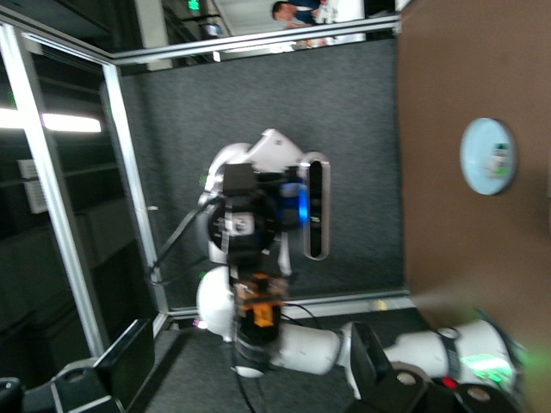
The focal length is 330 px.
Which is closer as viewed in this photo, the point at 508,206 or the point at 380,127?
the point at 508,206

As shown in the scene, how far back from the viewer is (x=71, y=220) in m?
0.95

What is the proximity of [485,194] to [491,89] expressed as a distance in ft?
0.81

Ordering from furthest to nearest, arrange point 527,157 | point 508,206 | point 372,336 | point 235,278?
point 508,206
point 527,157
point 235,278
point 372,336

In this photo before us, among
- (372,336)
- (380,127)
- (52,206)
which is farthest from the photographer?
(380,127)

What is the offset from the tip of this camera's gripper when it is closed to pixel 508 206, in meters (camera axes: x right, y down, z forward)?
(0.545, -0.062, 0.600)

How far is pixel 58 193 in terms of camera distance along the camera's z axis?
35.66 inches

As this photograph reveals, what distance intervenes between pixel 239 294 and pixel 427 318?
3.771 ft

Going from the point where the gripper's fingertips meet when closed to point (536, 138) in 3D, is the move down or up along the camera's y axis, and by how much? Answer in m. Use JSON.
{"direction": "up", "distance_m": 0.198}

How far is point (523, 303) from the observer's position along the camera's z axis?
750mm

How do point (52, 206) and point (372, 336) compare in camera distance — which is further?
point (52, 206)

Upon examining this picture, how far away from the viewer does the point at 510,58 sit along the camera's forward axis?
707 mm

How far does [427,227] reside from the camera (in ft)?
4.11

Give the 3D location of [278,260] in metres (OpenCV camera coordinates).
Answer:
(0.001, 0.079, 0.505)

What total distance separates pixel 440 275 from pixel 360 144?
644 mm

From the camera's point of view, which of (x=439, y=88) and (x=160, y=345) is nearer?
(x=439, y=88)

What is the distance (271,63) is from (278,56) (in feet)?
0.14

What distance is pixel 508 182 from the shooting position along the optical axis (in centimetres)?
75.4

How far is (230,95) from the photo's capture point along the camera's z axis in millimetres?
1488

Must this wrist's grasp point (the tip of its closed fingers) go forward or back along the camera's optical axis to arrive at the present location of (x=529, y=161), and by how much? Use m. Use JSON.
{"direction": "forward", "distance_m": 0.518}

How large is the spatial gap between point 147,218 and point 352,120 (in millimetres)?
1019

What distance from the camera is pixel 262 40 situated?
135.6cm

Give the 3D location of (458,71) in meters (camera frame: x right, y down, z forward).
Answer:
(0.501, -0.378, 0.914)

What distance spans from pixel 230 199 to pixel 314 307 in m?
1.27

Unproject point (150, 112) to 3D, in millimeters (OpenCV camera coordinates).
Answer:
(-578, -436, 1507)

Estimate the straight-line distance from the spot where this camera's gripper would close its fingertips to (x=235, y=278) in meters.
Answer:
0.32

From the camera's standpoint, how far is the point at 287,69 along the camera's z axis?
57.10 inches
